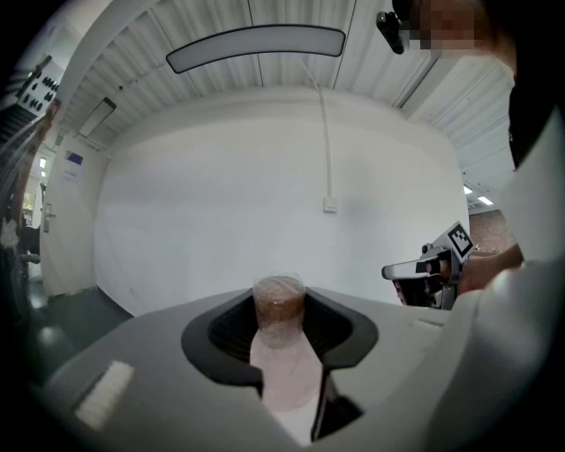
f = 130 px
Question: What's the distance from my viewpoint to the surface at (271, 229) in inches?
Answer: 33.1

Question: Give me the range from the camera to the surface at (365, 199). Report lengths in inches.
Answer: 33.1

Question: Range to the surface at (297, 229) in inches?
Answer: 32.9

